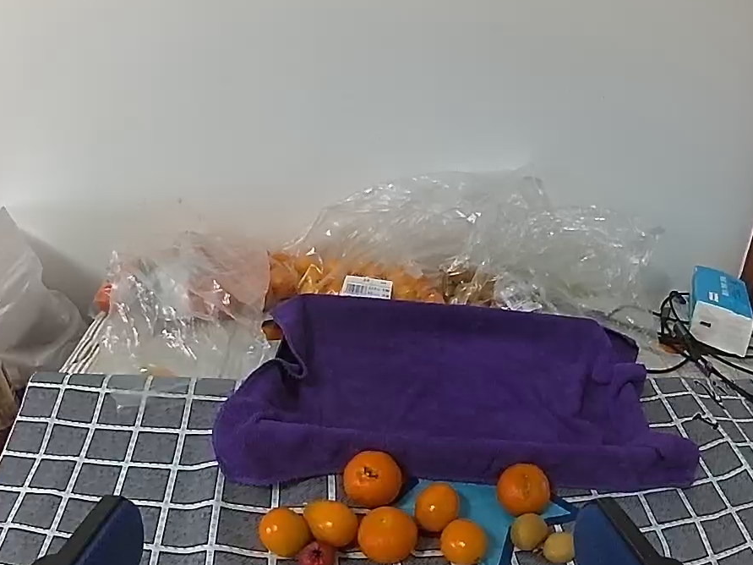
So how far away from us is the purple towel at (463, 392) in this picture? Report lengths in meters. 0.477 meters
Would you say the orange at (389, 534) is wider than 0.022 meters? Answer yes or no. yes
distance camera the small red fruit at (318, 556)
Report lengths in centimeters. 31.6 centimeters
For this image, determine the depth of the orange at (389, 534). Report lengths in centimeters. 32.2 centimeters
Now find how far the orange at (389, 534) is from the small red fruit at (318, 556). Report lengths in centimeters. 4.8 centimeters
